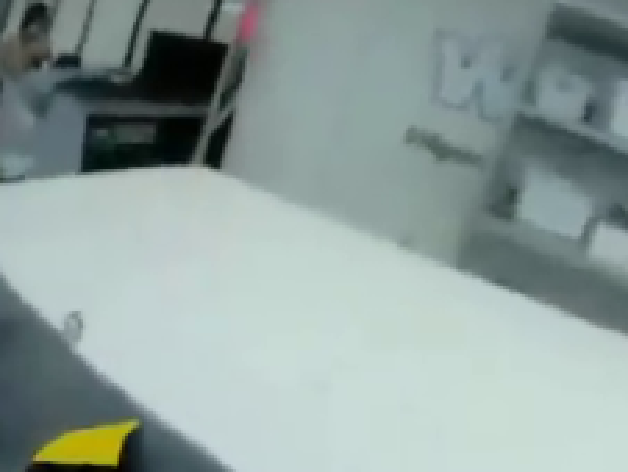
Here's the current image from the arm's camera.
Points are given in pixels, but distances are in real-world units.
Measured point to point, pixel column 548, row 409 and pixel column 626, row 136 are 1.62 meters apart.
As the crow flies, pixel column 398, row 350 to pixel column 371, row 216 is 2.24 meters.
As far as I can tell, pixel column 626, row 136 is 1.55 meters from the camera.
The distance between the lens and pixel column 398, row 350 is 0.56 meters.
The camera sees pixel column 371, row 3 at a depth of 2.49 meters.
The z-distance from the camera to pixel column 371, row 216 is 2.78 meters.
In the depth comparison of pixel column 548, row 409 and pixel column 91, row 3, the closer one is pixel column 548, row 409.
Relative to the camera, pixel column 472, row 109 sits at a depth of 2.43 meters.
